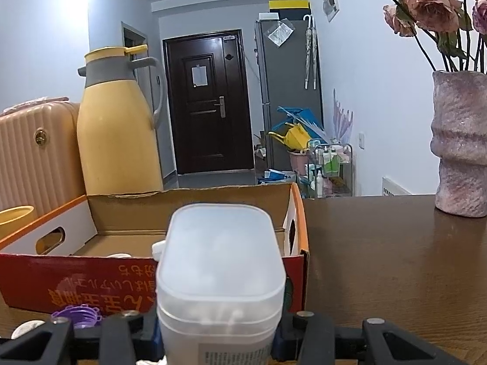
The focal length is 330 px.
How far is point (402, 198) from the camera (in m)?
0.55
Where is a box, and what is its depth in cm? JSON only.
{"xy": [77, 279], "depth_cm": 26.5}
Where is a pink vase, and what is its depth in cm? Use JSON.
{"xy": [466, 153], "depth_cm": 38.3}
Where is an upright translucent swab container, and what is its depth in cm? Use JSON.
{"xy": [221, 257], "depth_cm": 10.0}
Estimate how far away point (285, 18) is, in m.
2.53
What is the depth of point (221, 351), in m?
0.09
